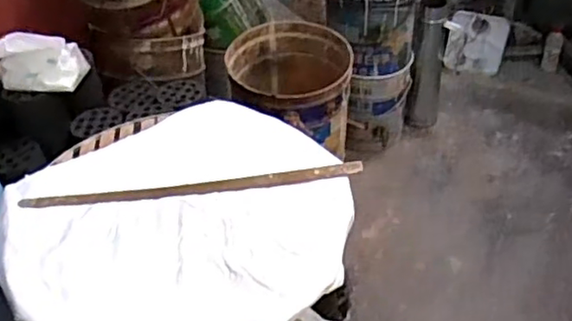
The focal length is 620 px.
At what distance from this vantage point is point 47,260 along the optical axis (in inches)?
33.21

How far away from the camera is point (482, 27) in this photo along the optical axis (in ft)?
7.136

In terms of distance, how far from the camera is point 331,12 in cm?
175.6

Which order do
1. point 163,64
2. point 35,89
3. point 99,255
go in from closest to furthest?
point 99,255, point 35,89, point 163,64

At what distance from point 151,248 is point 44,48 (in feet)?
1.575

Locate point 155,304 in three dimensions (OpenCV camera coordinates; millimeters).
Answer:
(-162, 178, 791)

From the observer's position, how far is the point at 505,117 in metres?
2.041

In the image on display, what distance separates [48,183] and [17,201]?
0.165 feet

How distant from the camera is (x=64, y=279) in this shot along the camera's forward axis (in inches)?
32.39

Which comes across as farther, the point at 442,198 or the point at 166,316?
the point at 442,198

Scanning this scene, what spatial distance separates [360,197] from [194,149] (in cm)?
98.6

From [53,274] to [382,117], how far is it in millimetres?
1340

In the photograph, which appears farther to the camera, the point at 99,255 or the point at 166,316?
the point at 99,255

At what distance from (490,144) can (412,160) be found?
266 millimetres

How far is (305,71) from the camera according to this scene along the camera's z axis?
5.008 ft

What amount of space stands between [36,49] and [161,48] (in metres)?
0.434

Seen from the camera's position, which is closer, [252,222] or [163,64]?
[252,222]

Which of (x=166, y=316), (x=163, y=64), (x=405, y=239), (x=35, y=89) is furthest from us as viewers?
(x=405, y=239)

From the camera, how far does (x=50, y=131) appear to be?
3.919 feet

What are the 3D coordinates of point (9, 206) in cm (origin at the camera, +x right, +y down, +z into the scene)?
(-39.7, 6.5, 92.1)

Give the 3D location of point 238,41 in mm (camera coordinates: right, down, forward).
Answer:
(-111, -282, 1463)

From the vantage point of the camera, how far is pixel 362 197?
1922mm

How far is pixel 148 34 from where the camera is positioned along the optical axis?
1.475m
